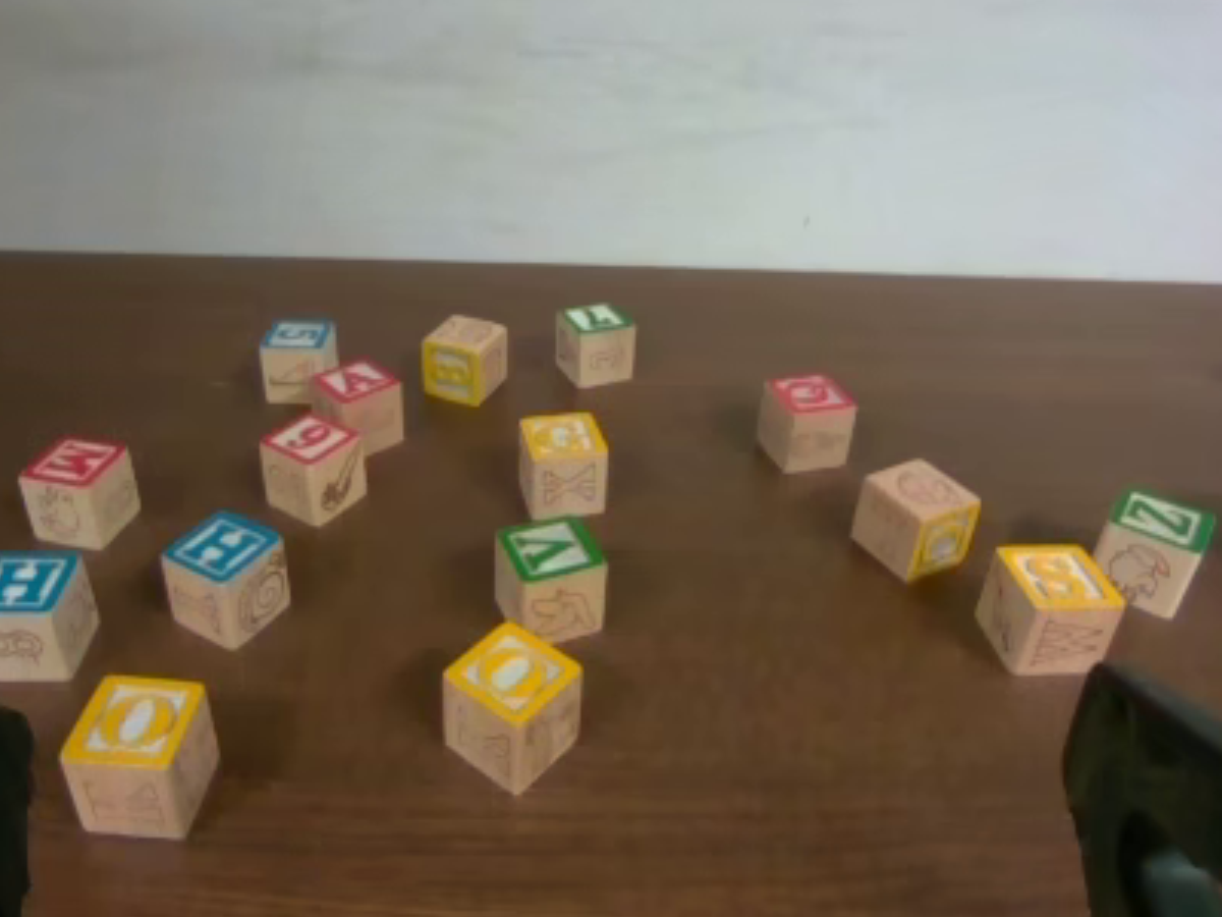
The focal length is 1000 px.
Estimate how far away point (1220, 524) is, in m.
0.408
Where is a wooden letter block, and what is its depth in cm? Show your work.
Position in the image: (32, 622)
Endpoints: (29, 554), (29, 680)
Size in the image = 680 - 554 = 126 px
True size ≈ 4.1 cm
Distance = focal length * true size / size in the image = 1000 * 4.1 / 126 = 32.5 cm
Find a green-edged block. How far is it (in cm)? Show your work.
Position in the image: (554, 548)
Endpoints: (508, 557), (595, 540)
Size in the image = sqrt((595 - 508)^2 + (557 - 540)^2) = 89 px
True size ≈ 3.1 cm
Distance = focal length * true size / size in the image = 1000 * 3.1 / 89 = 34.8 cm
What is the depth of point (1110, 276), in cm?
62.5
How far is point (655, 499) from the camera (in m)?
0.421
